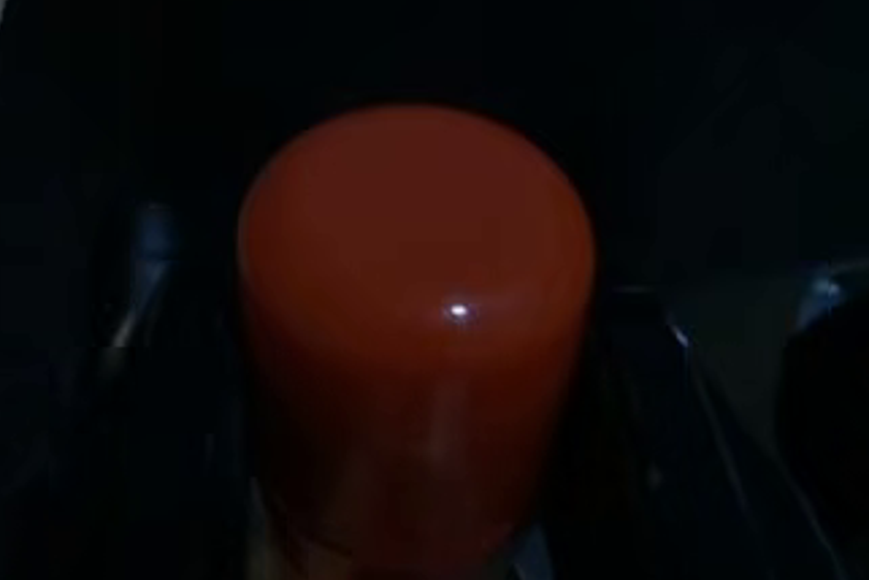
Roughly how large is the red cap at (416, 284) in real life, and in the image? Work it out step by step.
Real size ≈ 3.5 cm
Edge pixels: (416, 107), (416, 570)
Apparent size = 570 − 107 = 463 px
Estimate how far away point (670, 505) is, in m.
0.07
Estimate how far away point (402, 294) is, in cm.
6.9
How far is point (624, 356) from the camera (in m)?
0.08
